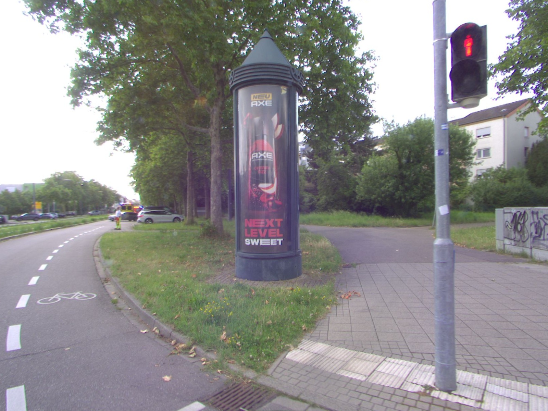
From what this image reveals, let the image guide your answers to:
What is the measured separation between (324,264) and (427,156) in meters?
22.2

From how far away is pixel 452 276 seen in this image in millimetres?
7540

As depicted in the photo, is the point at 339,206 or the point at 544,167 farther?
the point at 544,167

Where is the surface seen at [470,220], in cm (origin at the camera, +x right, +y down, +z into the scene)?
(1601, 114, 2725)

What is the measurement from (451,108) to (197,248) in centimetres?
1003

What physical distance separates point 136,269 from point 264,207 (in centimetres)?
346

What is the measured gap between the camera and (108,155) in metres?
20.3

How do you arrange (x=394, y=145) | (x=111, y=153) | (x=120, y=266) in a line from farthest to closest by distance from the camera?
(x=394, y=145) > (x=111, y=153) > (x=120, y=266)

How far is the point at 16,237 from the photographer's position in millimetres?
18296

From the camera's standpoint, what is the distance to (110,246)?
12.8 meters

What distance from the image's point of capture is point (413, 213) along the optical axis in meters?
30.5

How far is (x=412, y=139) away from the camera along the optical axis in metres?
25.9

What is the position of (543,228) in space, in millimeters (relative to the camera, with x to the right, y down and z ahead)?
(7270, 604, 8962)

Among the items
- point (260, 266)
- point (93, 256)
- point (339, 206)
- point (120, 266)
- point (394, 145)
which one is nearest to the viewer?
point (260, 266)

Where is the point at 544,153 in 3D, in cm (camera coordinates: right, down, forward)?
(3370, -616, 4163)

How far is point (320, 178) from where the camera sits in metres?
35.8

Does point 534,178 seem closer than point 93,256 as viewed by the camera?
No

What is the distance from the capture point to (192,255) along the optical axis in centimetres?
1003

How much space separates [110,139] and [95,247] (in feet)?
18.9

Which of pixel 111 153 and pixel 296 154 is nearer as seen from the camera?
pixel 296 154

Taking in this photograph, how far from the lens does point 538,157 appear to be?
1759 inches

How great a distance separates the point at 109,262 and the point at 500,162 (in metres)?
50.0

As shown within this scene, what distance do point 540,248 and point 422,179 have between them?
18.1 m
